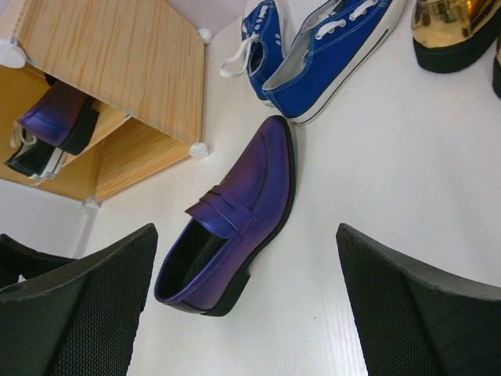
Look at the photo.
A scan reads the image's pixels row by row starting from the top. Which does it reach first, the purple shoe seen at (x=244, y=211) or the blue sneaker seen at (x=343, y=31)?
The blue sneaker.
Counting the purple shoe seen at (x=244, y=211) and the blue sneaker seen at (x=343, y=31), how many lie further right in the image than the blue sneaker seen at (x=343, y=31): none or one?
None.
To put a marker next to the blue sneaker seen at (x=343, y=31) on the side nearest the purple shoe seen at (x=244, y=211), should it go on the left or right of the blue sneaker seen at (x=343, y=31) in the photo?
Left.
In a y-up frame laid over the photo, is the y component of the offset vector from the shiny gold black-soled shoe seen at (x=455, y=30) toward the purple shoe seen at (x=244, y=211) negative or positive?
Negative.
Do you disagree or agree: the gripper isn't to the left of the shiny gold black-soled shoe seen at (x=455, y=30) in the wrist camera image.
Disagree.
